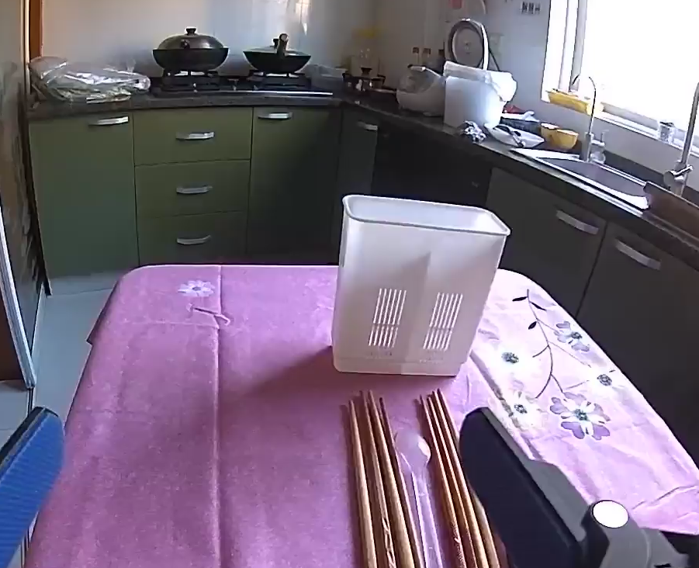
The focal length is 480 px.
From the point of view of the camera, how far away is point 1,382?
121.7 centimetres

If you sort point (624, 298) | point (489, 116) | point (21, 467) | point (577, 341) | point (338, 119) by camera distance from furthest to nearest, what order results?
1. point (338, 119)
2. point (489, 116)
3. point (624, 298)
4. point (577, 341)
5. point (21, 467)

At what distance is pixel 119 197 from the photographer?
168.1 cm

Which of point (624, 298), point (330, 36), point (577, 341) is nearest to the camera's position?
point (577, 341)

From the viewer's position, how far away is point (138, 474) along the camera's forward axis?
309mm

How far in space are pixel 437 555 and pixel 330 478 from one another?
0.10m

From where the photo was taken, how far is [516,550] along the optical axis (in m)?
0.08

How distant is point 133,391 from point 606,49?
192.4cm

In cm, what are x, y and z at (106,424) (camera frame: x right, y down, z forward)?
(-19.6, 11.8, 34.4)

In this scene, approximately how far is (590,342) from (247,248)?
1702 millimetres

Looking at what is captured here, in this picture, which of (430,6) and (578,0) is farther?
(430,6)

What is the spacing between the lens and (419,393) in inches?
17.61

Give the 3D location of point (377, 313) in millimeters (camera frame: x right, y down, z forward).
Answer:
(25, 26, 427)

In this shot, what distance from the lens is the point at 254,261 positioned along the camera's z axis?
6.933ft

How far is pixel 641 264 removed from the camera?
0.90 meters

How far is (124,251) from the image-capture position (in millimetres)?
1795

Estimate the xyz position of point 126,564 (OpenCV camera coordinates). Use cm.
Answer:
(-13.3, 18.1, 24.1)

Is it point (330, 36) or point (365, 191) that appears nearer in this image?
point (365, 191)

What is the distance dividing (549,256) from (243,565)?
3.540 feet

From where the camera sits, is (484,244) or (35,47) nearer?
(484,244)

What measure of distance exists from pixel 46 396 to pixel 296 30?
205.0 centimetres

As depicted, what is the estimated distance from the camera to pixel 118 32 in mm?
1777

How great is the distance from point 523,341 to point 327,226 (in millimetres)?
1713
